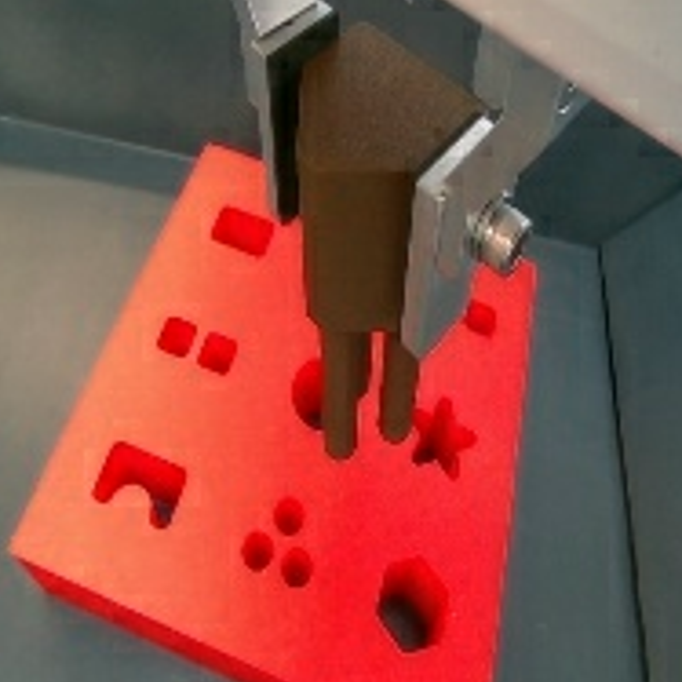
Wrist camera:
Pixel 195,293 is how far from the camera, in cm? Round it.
Around 34cm.

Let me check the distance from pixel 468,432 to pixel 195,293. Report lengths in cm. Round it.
Around 17cm.

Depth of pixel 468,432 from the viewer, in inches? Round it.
Around 12in.

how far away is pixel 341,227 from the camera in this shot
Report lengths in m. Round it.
Around 0.13m.

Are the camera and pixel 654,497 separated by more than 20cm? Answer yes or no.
Yes.

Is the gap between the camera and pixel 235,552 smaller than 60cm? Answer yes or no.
Yes.

